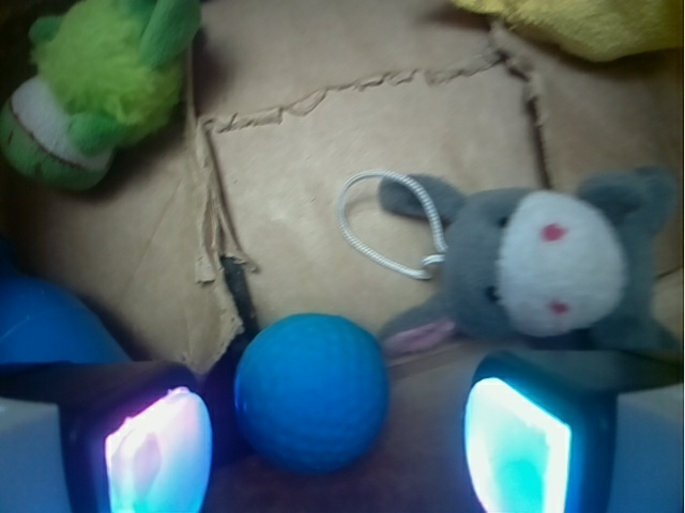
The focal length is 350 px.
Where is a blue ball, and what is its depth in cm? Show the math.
Pixel: (313, 387)
Edges: (311, 314), (311, 472)
Size in pixels = 472 − 314 = 158 px
True size ≈ 3.7 cm
Depth = focal length × true size / size in pixels = 350 × 3.7 / 158 = 8.2 cm
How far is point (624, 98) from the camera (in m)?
0.111
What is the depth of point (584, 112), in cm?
11.1
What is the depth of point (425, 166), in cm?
11.3
